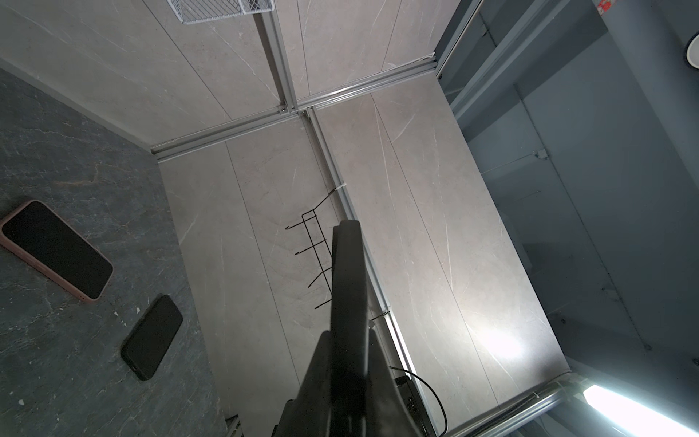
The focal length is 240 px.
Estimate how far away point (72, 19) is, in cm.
38.2
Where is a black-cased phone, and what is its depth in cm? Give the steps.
Location: (151, 337)
Edge pixels: (135, 325), (169, 346)
Size in pixels = sqrt((169 - 135)^2 + (346 - 325)^2) = 40 px
Physical size ≈ 7.8 cm
Depth = focal length * physical size / size in pixels = 240 * 7.8 / 40 = 46.8 cm
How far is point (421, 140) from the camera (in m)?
0.824
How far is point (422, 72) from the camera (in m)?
0.859
